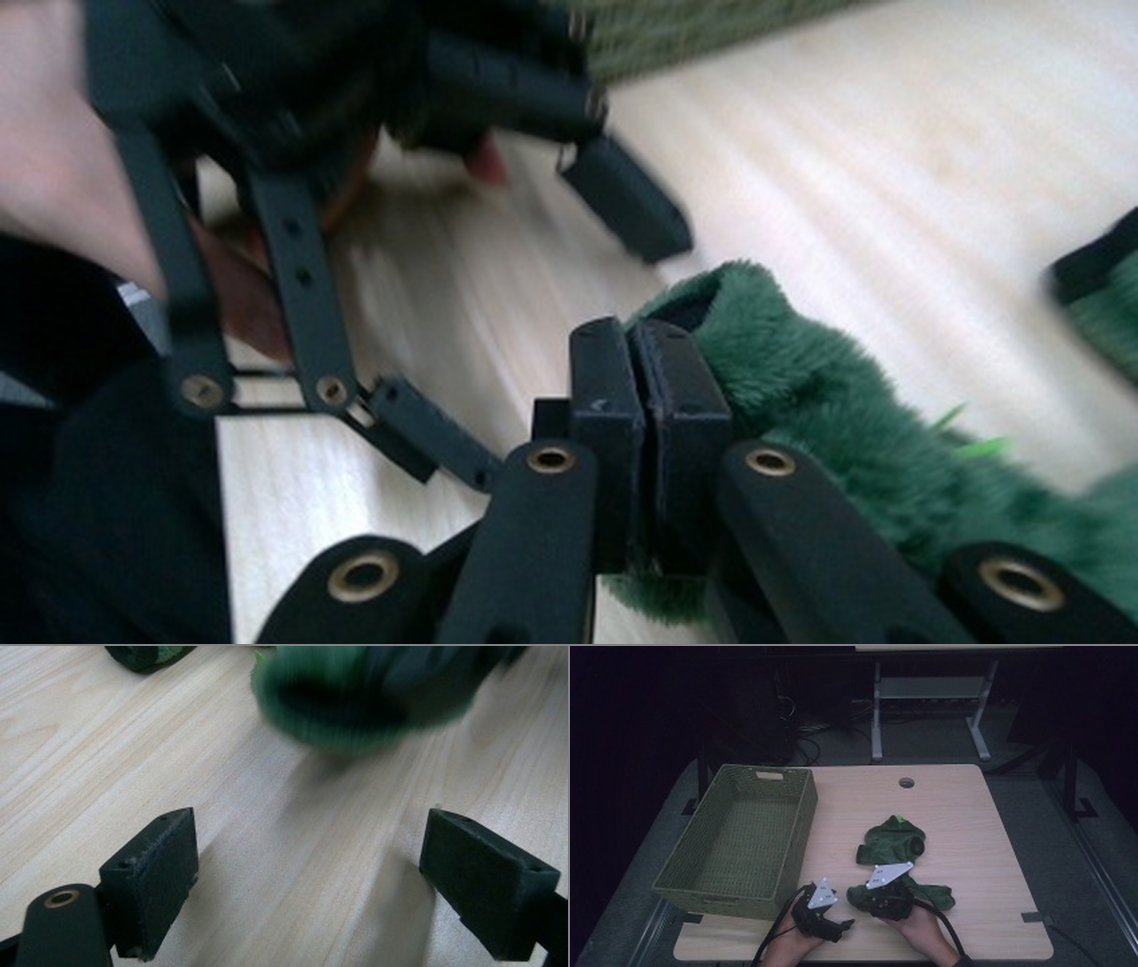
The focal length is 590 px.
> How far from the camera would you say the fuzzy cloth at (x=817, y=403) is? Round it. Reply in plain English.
That's 10 cm.
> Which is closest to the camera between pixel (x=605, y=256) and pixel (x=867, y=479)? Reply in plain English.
Pixel (x=867, y=479) is closest.
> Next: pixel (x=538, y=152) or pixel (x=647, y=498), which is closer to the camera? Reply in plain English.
Pixel (x=647, y=498) is nearer.
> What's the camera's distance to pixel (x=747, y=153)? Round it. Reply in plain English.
Roughly 20 cm.
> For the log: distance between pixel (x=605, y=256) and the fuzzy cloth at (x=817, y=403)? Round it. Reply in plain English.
approx 10 cm
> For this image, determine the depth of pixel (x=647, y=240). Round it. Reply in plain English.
About 17 cm from the camera.
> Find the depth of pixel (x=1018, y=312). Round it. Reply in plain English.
Looks like 16 cm.
